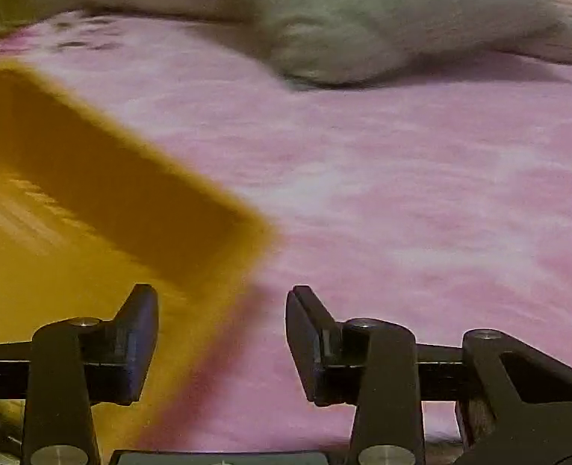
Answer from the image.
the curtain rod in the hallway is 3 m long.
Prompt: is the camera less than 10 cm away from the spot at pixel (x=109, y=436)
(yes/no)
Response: no

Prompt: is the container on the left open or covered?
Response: it's open, with its inside showing.

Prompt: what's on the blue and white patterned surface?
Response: the surface is actually pink and white

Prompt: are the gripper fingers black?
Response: yes, they're black

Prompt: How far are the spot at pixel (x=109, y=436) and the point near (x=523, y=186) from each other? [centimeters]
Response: 40.0 cm

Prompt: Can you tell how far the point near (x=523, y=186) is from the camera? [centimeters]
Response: 45.2 cm

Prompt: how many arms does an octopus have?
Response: an octopus has eight arms.

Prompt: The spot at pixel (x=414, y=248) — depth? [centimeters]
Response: 37.7 cm

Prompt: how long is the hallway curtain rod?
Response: the hallway curtain rod is 3 m long.

